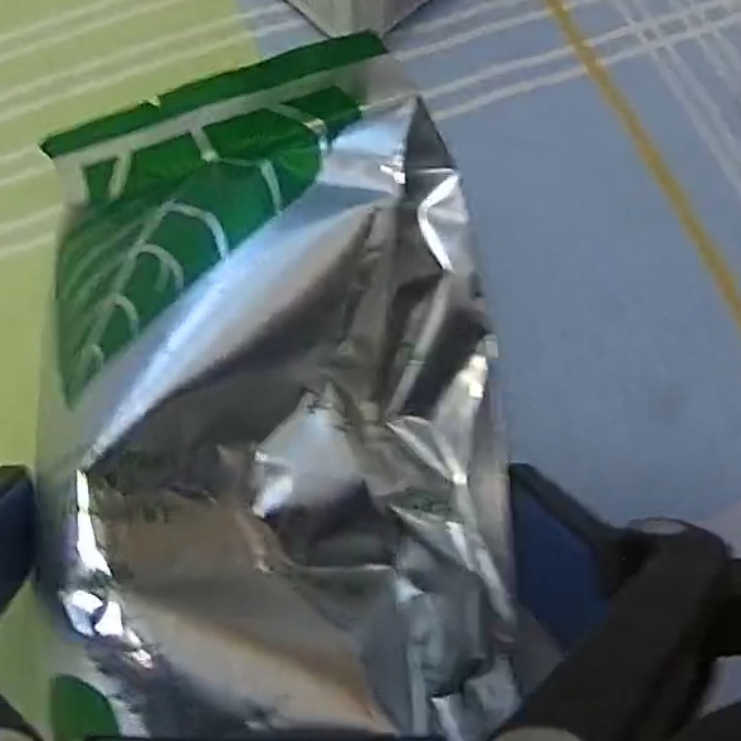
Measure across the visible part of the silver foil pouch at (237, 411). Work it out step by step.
Physical size ≈ 6.8 cm
Edges: (42, 424), (497, 394)
Apparent size = √((497 - 42)² + (424 - 394)²) = 456 px
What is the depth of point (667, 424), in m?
0.166
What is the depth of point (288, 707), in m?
0.109
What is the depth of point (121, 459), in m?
0.121
